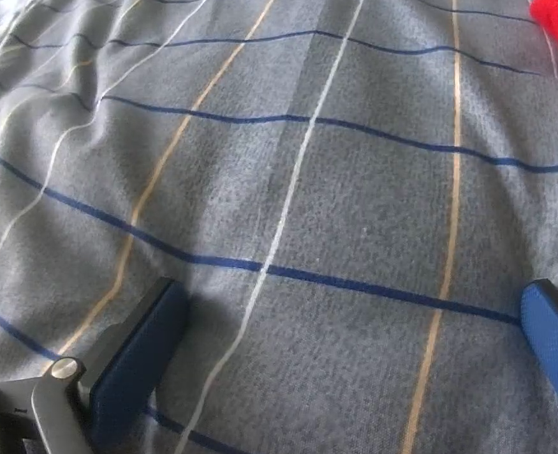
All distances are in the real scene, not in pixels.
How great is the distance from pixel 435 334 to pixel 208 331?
0.053 m

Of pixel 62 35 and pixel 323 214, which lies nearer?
pixel 323 214

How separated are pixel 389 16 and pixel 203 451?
0.600ft

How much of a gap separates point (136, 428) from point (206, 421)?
19 millimetres

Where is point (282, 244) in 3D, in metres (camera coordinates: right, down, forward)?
(0.001, 0.005, 0.102)

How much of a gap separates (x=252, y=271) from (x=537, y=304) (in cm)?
6.9

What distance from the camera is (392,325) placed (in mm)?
86

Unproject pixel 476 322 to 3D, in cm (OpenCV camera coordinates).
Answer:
(4.4, 2.4, 8.1)

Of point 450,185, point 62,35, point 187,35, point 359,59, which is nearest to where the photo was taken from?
point 450,185

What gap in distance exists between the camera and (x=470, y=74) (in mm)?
131

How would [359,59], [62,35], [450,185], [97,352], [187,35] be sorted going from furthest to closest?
[62,35], [187,35], [359,59], [450,185], [97,352]

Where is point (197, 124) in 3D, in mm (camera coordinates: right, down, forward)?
(-30, -36, 137)

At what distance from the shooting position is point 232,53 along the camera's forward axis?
0.164m

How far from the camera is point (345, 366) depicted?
0.083 metres

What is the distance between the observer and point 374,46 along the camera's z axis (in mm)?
150

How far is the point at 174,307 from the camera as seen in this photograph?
9.4cm

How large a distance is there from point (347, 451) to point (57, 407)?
0.057 metres

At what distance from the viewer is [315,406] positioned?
0.258ft

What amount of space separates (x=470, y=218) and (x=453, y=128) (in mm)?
37

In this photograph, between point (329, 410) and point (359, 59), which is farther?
point (359, 59)

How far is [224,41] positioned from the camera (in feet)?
0.566

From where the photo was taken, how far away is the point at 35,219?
4.83 inches

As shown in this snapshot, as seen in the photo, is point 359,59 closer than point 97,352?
No
